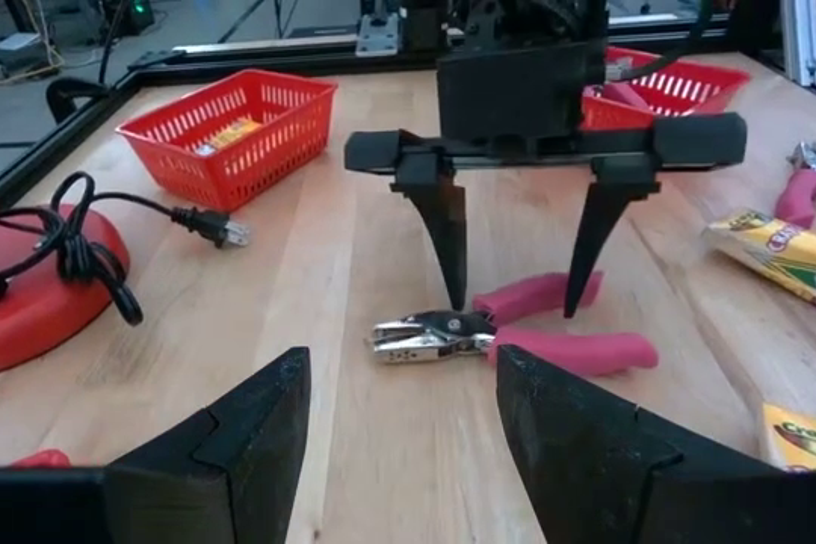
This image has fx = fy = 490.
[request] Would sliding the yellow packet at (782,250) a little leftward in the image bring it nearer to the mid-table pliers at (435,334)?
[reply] yes
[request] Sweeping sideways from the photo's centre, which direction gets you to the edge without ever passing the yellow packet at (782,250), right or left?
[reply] left
